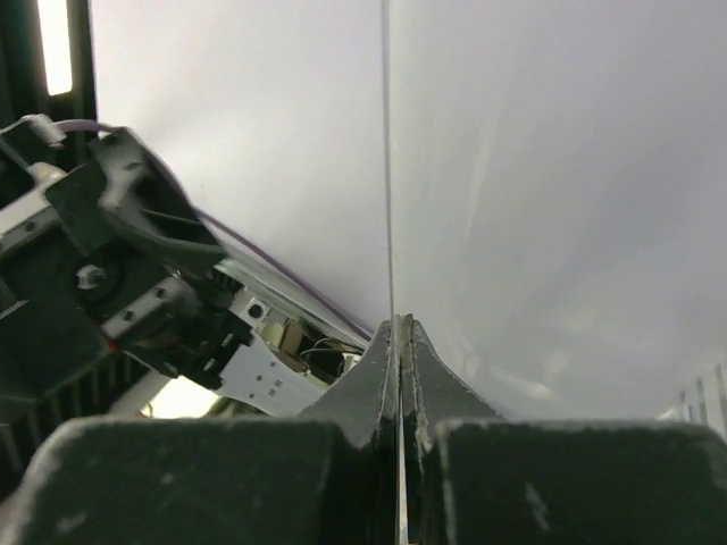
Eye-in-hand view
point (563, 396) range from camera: 68.1 cm
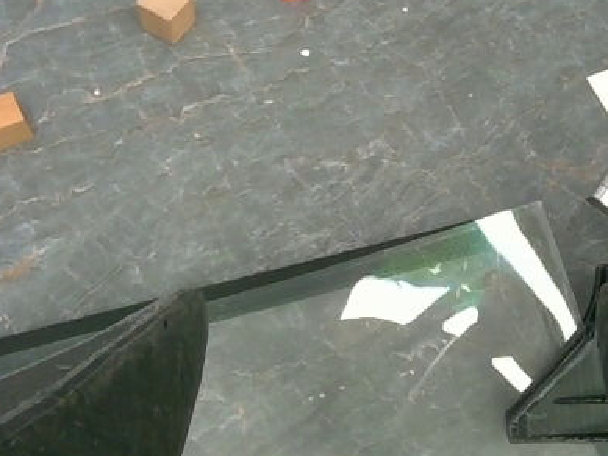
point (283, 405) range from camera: 43.3 cm
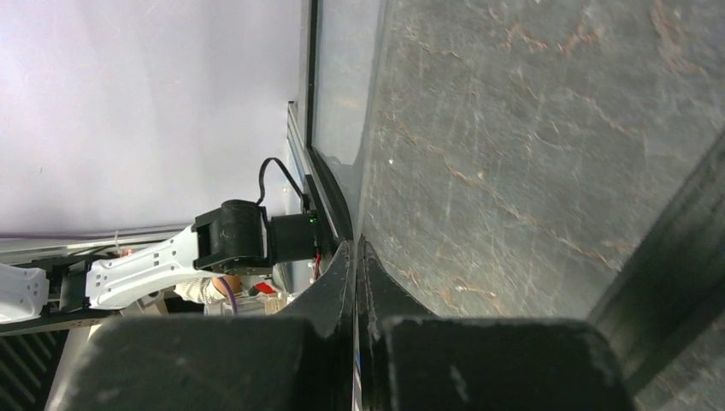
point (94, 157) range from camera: 65.5 cm
